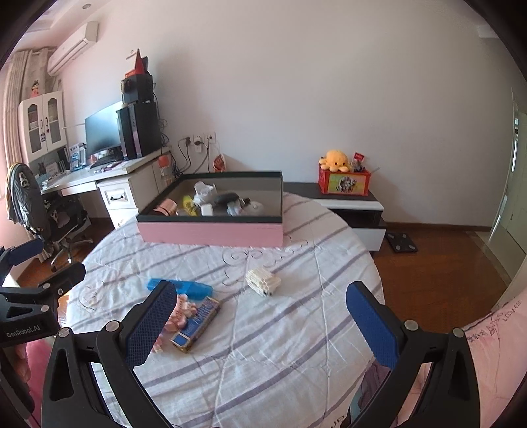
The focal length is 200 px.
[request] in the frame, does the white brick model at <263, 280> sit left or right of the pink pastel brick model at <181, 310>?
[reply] right
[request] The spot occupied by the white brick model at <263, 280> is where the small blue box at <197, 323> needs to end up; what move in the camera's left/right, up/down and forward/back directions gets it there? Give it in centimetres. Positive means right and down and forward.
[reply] (7.6, -4.5, 4.0)
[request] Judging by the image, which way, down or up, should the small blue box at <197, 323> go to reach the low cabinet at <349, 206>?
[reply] up
